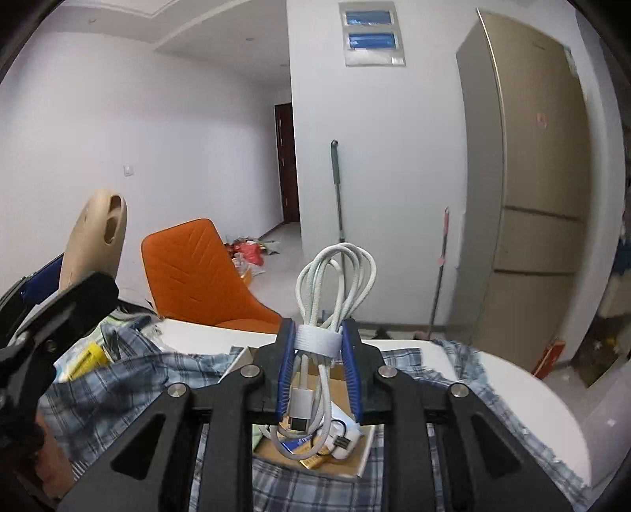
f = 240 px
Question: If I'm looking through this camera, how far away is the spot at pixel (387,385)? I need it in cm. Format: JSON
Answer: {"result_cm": 6.9}

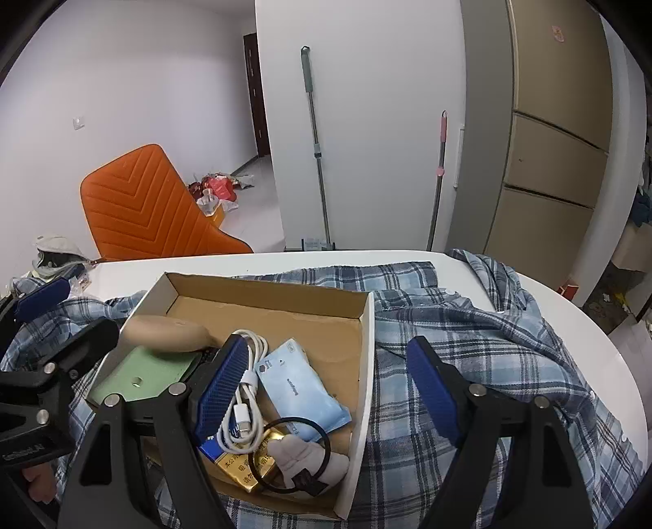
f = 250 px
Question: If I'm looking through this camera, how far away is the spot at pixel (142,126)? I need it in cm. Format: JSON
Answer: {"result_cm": 140.2}

